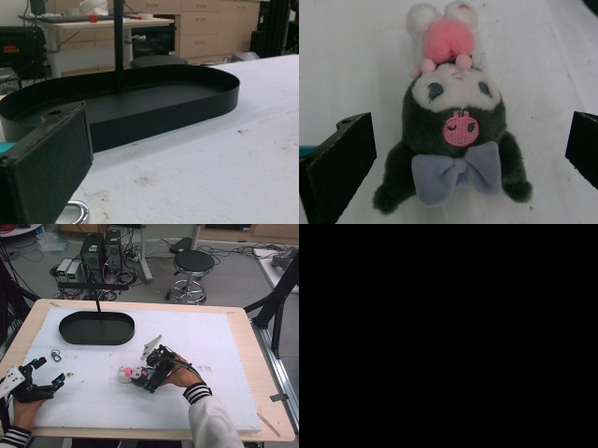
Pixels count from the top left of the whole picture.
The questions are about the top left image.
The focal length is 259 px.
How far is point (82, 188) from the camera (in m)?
0.188
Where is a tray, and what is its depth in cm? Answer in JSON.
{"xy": [132, 102], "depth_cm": 35.1}
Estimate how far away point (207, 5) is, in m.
3.171
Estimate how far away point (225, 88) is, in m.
0.406
